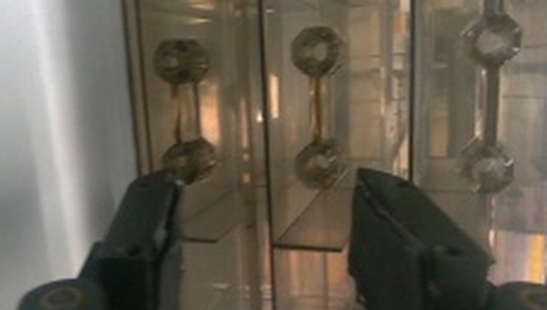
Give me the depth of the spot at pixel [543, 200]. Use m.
0.095m
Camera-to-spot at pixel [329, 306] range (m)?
0.122m
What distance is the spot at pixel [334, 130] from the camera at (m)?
0.107m
